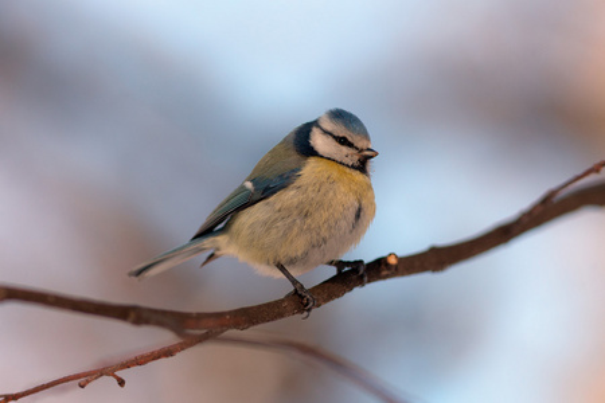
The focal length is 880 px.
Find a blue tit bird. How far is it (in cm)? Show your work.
Position in the image: (291, 206)
Edge pixels: (135, 276), (371, 149)
Size in the image = sqrt((371 - 135)^2 + (276 - 149)^2) = 268 px
Real size: about 10.8 cm
Depth = focal length * real size / size in the image = 880 * 10.8 / 268 = 35.5 cm
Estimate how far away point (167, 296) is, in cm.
45.0
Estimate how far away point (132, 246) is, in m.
0.468
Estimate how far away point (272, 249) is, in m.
0.349
